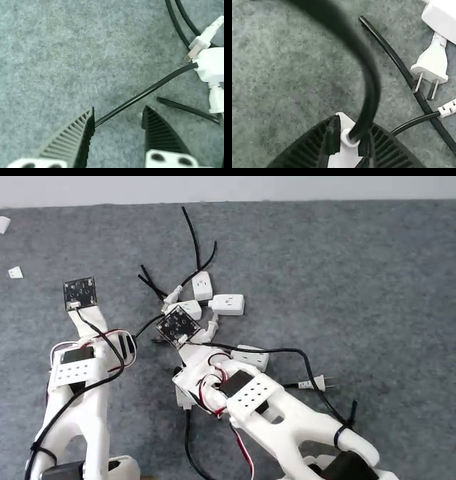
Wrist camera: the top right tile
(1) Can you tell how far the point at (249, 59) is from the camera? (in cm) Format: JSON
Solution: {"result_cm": 17.8}
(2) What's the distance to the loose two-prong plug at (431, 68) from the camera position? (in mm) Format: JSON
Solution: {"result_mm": 155}
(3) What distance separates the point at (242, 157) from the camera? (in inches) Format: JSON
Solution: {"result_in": 6.4}
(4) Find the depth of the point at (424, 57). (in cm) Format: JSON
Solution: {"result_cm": 15.8}
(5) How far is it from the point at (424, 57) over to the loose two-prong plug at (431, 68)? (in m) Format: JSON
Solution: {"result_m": 0.009}
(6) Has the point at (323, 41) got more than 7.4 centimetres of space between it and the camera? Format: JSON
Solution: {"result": true}
